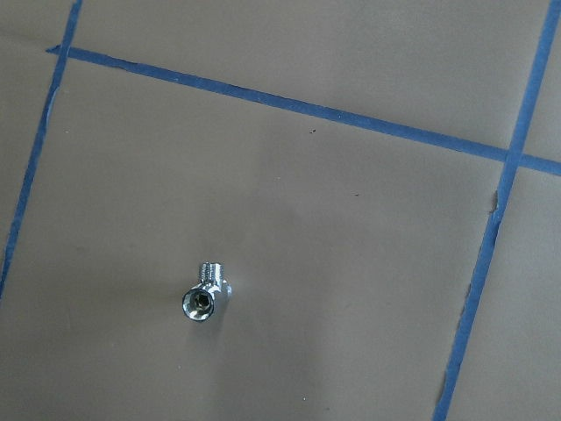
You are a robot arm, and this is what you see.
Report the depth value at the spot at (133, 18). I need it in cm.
36.4 cm.
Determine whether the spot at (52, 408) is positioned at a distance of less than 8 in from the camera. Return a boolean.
False
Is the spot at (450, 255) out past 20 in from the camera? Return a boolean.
False
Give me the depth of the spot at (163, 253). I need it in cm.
35.4 cm.
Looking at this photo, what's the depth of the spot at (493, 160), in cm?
32.3 cm.
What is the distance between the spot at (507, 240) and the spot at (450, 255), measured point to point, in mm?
45 mm.
